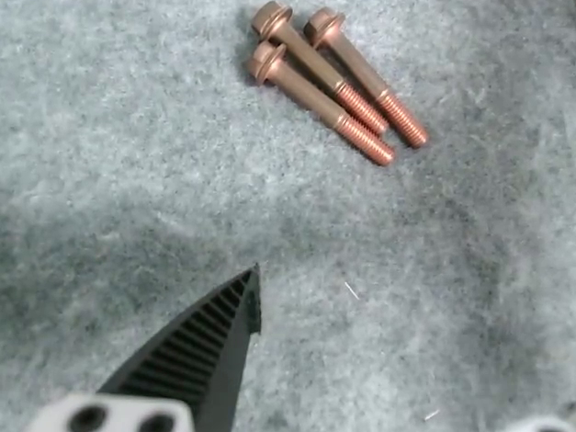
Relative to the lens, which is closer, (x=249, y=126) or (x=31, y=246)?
(x=31, y=246)

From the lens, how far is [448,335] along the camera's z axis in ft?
0.58

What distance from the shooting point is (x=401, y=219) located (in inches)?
7.28

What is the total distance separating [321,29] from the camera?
0.603ft

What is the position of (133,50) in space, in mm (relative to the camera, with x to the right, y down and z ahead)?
(-66, -71, 178)

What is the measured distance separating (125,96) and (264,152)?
0.06 m

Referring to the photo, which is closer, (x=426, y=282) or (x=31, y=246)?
(x=31, y=246)

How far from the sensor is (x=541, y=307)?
0.617 ft

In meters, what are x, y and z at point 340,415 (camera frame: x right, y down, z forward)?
(0.020, 0.078, 0.163)

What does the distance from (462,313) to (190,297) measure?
11.6cm

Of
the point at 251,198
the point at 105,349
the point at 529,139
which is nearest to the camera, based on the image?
the point at 105,349

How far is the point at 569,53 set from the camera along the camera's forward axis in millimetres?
224

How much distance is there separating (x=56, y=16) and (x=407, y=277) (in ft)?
0.61

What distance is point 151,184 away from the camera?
0.17 m

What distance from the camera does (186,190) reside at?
0.557ft

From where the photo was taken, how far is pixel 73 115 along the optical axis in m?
0.17

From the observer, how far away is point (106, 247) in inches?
6.28

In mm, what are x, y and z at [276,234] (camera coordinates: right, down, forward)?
(-5, 8, 173)

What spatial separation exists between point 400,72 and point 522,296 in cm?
11.8

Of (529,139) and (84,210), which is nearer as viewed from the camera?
(84,210)

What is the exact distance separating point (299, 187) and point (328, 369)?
7.5 centimetres

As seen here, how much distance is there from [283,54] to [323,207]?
2.71 inches

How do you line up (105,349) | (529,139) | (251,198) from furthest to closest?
(529,139), (251,198), (105,349)
